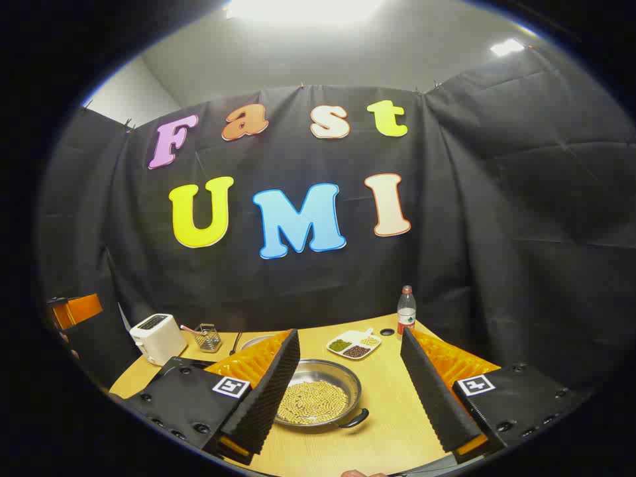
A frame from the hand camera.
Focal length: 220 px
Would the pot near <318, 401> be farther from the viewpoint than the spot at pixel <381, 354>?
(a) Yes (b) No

b

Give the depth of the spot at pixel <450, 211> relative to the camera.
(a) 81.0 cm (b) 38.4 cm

a

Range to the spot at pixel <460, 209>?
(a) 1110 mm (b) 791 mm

b

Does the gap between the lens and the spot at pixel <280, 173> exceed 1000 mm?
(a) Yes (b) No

b

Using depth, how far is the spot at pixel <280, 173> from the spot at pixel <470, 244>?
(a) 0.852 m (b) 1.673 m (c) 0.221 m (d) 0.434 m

a

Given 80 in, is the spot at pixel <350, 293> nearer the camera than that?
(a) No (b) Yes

b

